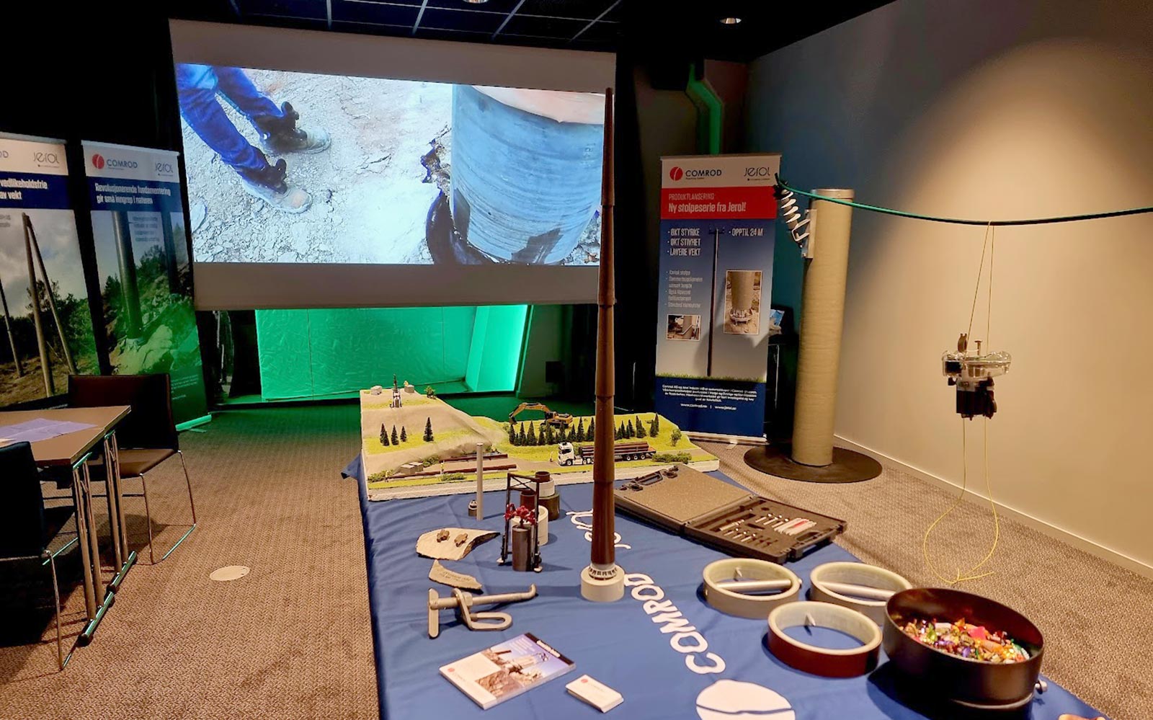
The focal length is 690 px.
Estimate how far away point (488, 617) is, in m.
1.411
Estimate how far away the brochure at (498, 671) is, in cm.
124.9
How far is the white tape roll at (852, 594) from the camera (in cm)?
149.1
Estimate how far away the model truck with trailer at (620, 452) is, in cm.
250.2
